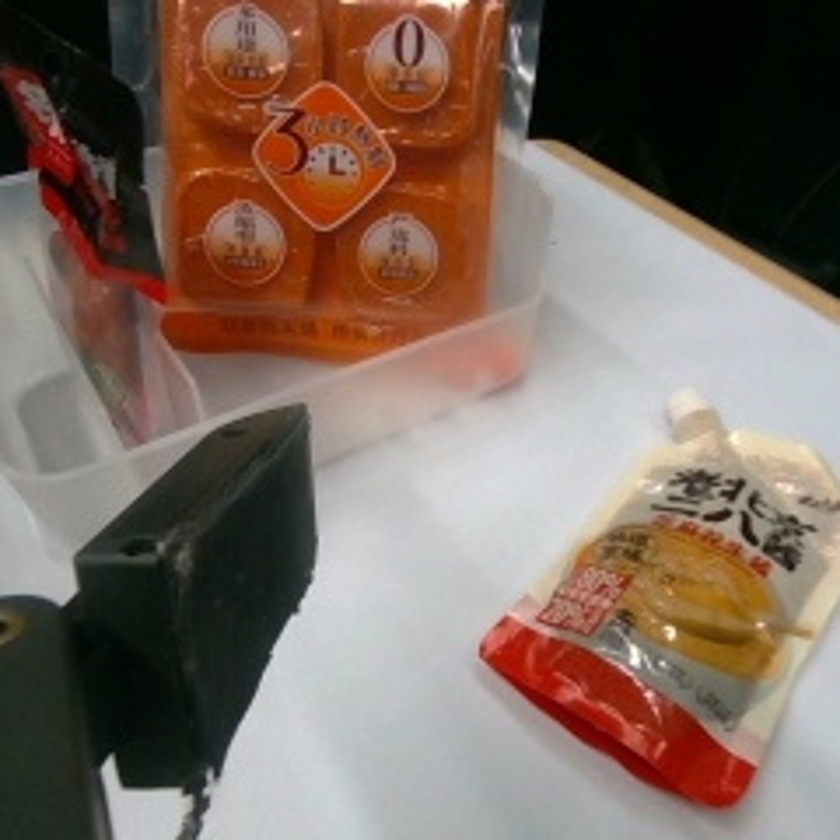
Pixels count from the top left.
Q: gripper aperture needed for the packet @ (652, 642), in millimeters? Leave out the unit.
A: 88
Q: Depth of the packet @ (652, 642) from the viewer, in millimeters? Leave out the unit.
A: 244
Q: Measure how far the large orange snack bag @ (330, 96) and the packet @ (652, 642) are from each other. Give it in millimeters. Leave out the unit.
A: 254
Q: Looking at this photo, what's the depth of the large orange snack bag @ (330, 96), in millimeters? Leave out the unit.
A: 322
